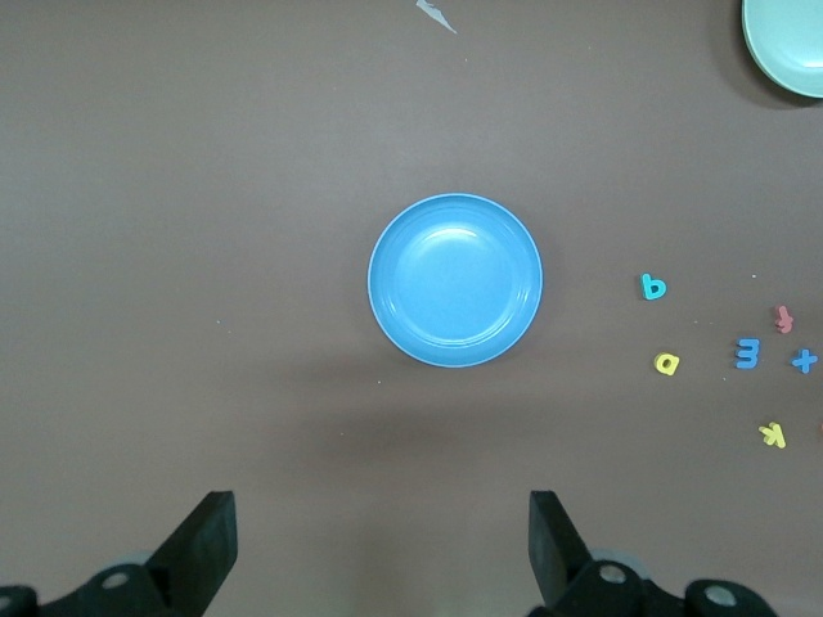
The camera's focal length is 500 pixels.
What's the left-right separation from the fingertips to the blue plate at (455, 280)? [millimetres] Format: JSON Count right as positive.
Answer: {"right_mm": 56}
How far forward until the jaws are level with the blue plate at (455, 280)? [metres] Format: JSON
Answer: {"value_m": 0.422}
